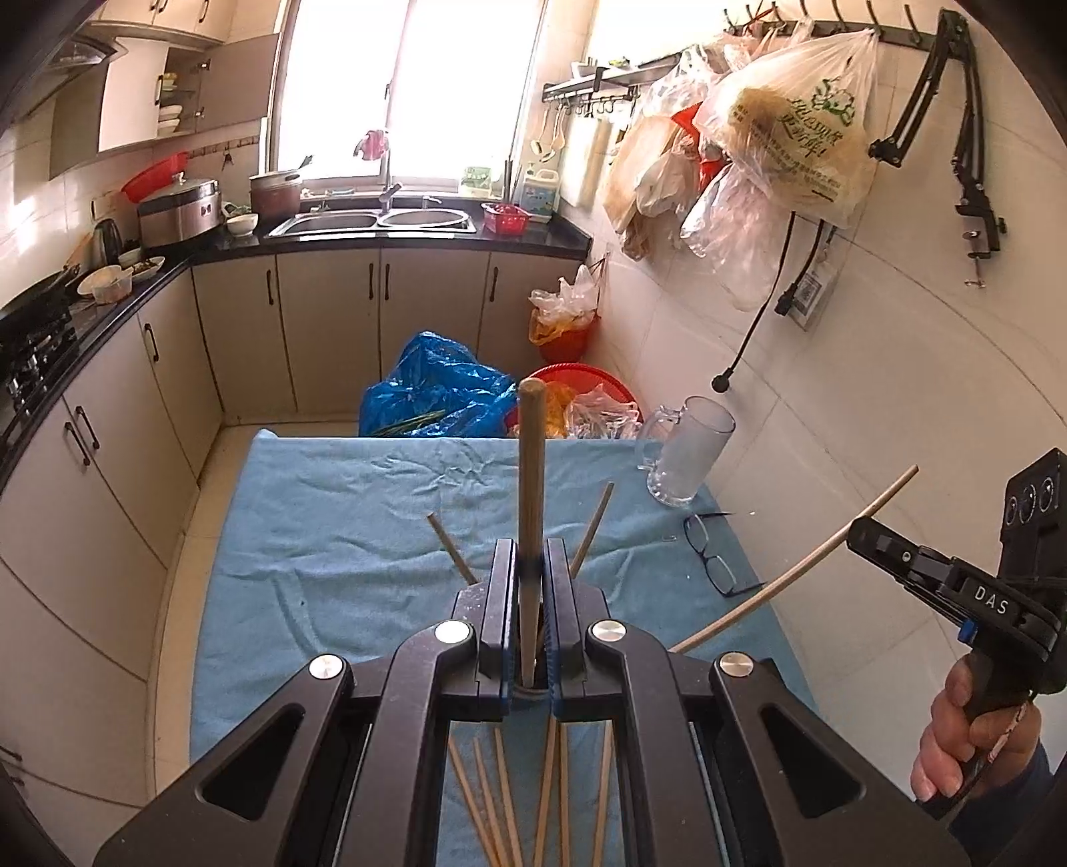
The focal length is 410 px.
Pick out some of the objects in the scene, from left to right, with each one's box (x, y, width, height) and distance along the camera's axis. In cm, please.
- metal cooking pot: [249, 170, 53, 51]; 113.7 cm
- stainless steel sink: [268, 210, 109, 27]; 125.4 cm
- blue plastic bag: [359, 331, 158, 107]; 89.0 cm
- stainless steel sink: [377, 209, 97, 22]; 131.7 cm
- red plastic basket: [482, 203, 47, 32]; 126.5 cm
- red plastic basket: [505, 363, 133, 66]; 101.5 cm
- white plastic bag: [529, 264, 69, 66]; 114.9 cm
- white plastic bag: [565, 383, 76, 56]; 98.2 cm
- clear glass mug: [636, 396, 100, 111]; 50.2 cm
- white plastic bag: [636, 129, 63, 88]; 71.5 cm
- white plastic bag: [680, 165, 108, 146]; 55.4 cm
- black eyeglasses: [683, 512, 79, 86]; 49.5 cm

